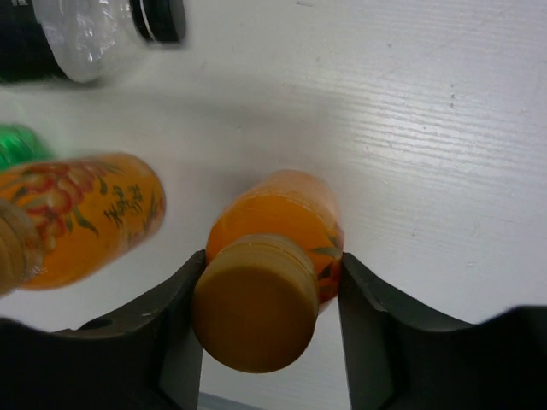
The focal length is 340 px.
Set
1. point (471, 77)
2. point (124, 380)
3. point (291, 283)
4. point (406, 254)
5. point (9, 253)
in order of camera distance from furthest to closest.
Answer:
1. point (406, 254)
2. point (471, 77)
3. point (9, 253)
4. point (291, 283)
5. point (124, 380)

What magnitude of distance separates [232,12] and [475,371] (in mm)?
204

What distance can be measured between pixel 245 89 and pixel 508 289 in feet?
0.66

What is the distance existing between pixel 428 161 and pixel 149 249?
189 millimetres

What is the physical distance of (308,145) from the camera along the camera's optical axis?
0.20 meters

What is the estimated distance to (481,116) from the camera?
186 mm

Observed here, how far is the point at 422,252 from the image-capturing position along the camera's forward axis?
0.679 feet

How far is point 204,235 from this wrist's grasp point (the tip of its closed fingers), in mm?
88

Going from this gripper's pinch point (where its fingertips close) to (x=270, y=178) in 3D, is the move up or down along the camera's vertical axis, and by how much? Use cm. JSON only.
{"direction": "up", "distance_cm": 4.0}

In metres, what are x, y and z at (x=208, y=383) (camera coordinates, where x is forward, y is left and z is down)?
(0.250, 0.051, 0.132)

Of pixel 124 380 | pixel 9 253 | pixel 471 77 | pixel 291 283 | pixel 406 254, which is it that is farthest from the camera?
pixel 406 254

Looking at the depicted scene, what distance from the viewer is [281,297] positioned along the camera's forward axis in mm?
95

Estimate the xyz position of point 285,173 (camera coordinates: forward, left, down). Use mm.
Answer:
(191, -5, -19)

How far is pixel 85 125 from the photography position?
0.22m

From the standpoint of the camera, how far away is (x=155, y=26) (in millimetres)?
171

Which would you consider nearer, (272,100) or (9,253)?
(9,253)

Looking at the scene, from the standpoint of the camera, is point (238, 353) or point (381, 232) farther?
point (381, 232)

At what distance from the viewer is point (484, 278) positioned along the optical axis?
0.21m

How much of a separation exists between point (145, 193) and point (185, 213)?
0.03 m

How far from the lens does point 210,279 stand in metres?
0.10

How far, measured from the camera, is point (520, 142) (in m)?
0.19

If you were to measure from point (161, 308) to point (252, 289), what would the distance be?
0.03m

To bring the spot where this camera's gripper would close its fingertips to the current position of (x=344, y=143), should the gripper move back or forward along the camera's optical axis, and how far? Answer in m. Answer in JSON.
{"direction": "forward", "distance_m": 0.050}

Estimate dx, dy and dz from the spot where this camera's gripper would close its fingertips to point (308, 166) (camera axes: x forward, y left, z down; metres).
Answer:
(0.055, -0.021, -0.048)

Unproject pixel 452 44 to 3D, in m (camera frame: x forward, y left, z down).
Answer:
(0.180, -0.094, -0.088)

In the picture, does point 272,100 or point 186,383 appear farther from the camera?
point 272,100

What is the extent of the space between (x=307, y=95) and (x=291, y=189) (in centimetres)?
7.8
